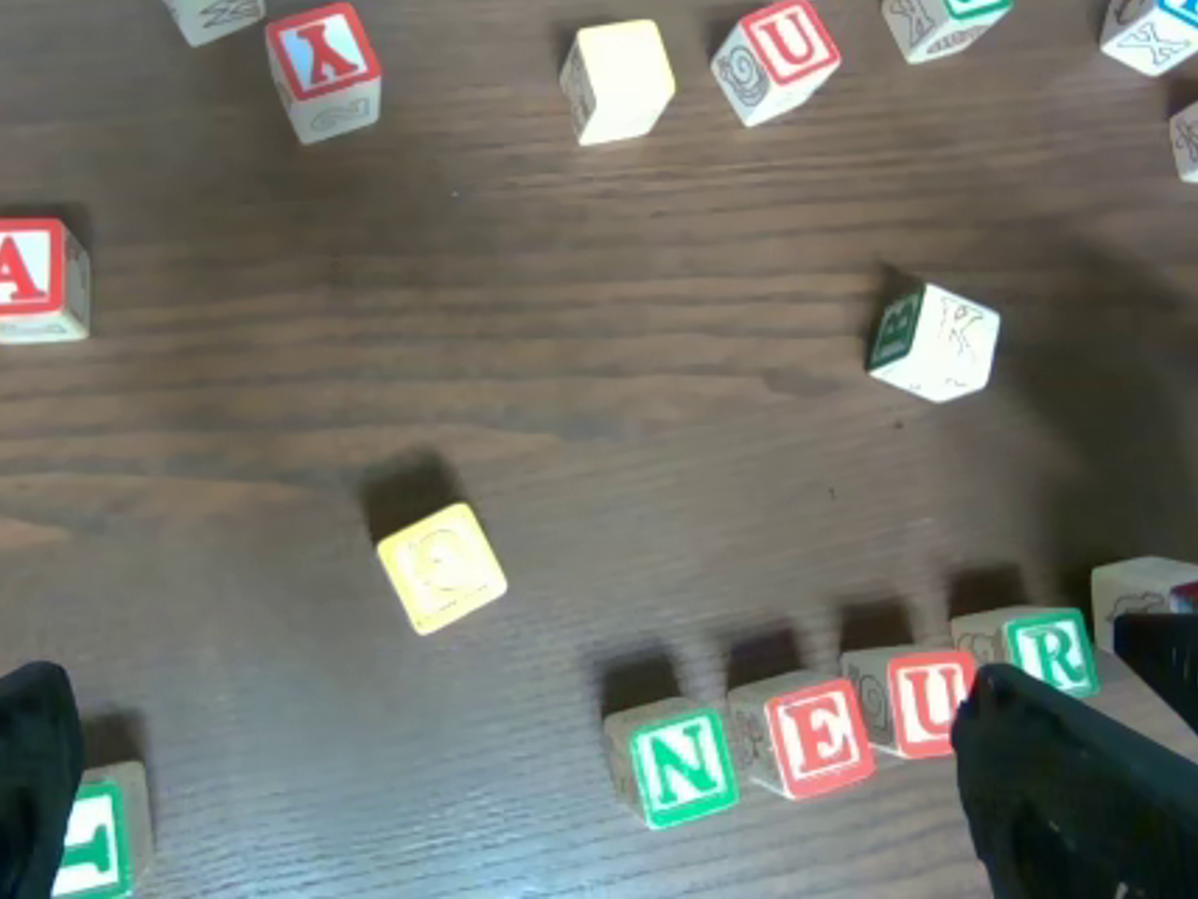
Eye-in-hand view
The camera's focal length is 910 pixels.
(1) Any idea how wide the yellow-faced cube @ (x=443, y=572) is, in meters?
Solution: 0.030m
(2) How far away from the viewer does the yellow-faced cube @ (x=443, y=572) sit, in meters?
Solution: 0.270m
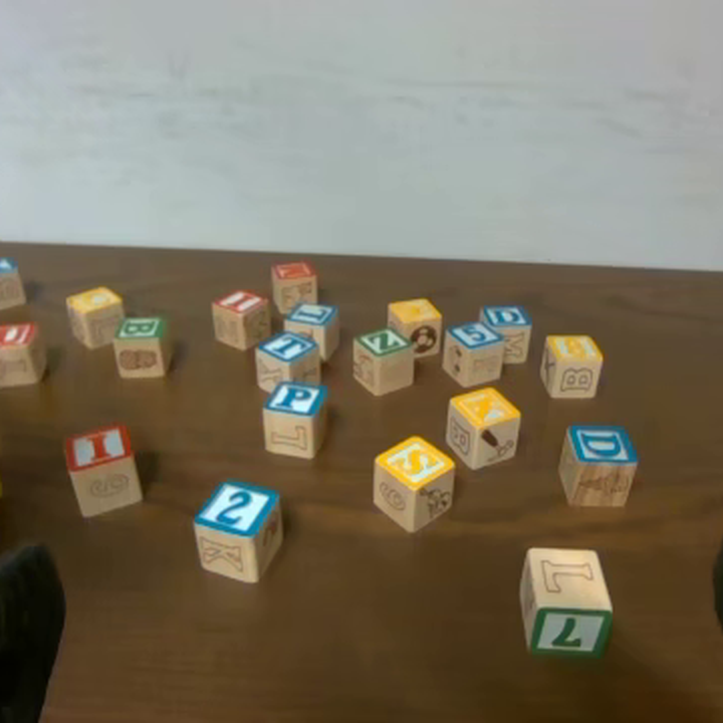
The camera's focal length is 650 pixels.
(3) How far away from the viewer does the green-edged block @ (x=573, y=631) sit, in meters?
Solution: 0.256m
